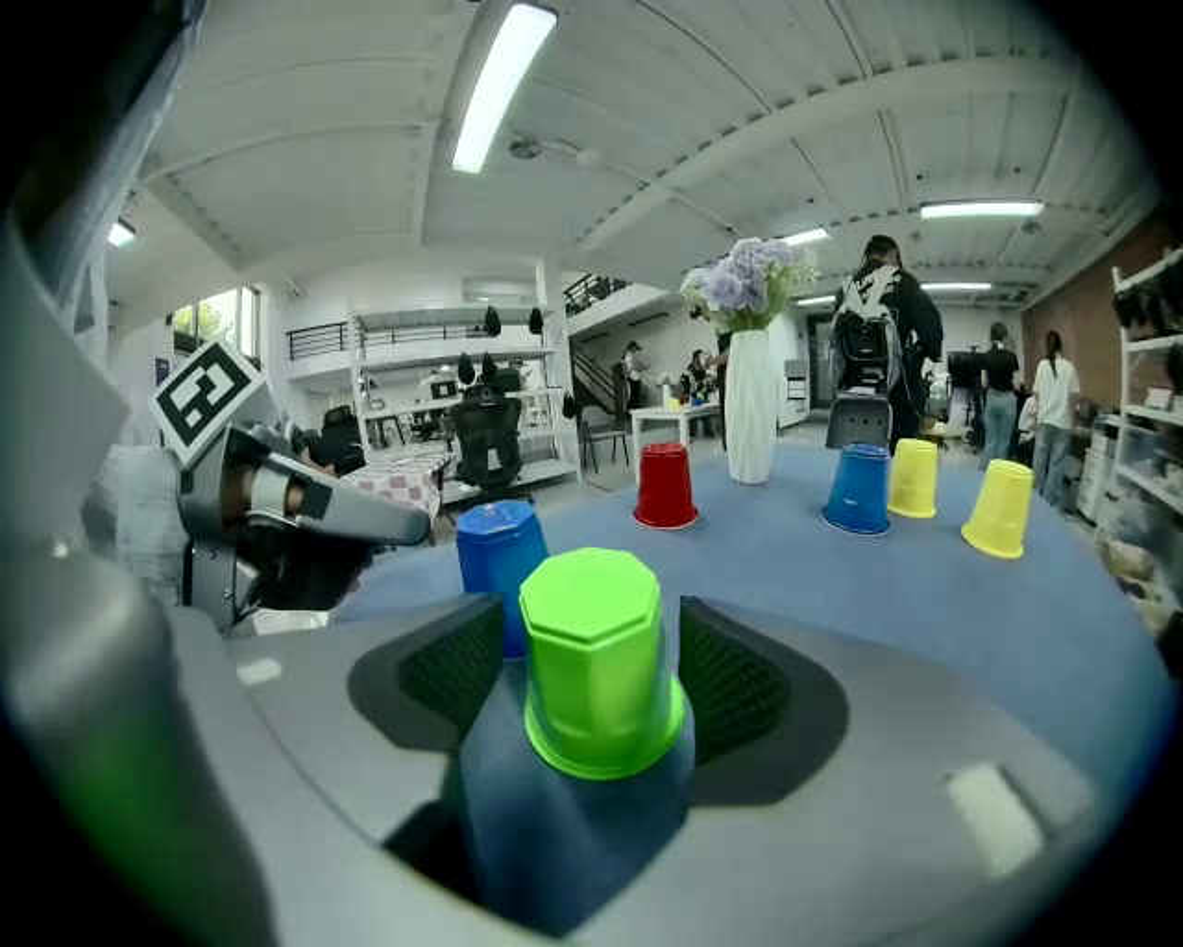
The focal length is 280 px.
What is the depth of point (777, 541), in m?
0.225
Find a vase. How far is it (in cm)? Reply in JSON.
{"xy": [749, 405], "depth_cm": 33.8}
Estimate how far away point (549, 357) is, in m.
3.112
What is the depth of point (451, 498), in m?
2.383
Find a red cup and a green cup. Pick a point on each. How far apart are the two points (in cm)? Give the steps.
Red cup: pixel (662, 498), depth: about 27.8 cm
Green cup: pixel (605, 705), depth: about 6.9 cm
Difference in the image plane: about 7.6 cm
Depth difference = 27.8 - 6.9 = 20.9 cm
Straight-line distance = sqrt(difference in the image plane^2 + depth difference^2) = sqrt(7.6^2 + 20.9^2) = 22.2 cm
